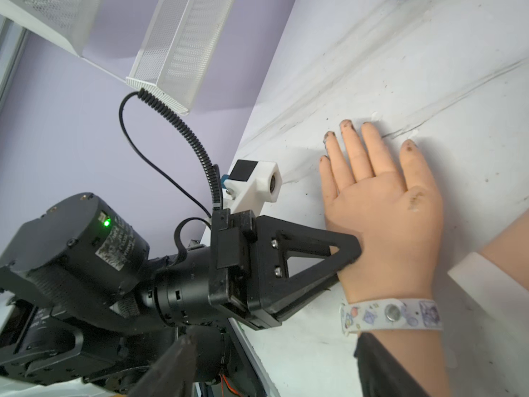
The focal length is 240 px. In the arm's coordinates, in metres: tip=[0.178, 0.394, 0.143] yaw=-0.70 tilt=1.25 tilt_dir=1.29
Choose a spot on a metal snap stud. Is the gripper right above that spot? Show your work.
Metal snap stud: at (392, 313)
Where the gripper would land: (421, 362)
Gap right in the image: about 0.012 m, ignoring height (the point only appears left of the landing spot because of the viewpoint)
Gap up in the image: about 0.020 m
Image right, in the arm's axes = (cos(yaw), sin(yaw)) = (cos(-0.70), sin(-0.70)) = (0.765, -0.644)
Image up, in the arm's axes = (-sin(yaw), cos(yaw)) = (0.644, 0.765)
Move = gap right * image right + gap up * image up = 0.012 * (0.765, -0.644) + 0.020 * (0.644, 0.765) = (0.022, 0.008) m
Target = tip + move = (0.178, 0.394) + (0.022, 0.008) = (0.200, 0.402) m
Length of the move = sqrt(0.022^2 + 0.008^2) = 0.023 m
Lined up (within 0.02 m)? 0.023 >= 0.02, so no
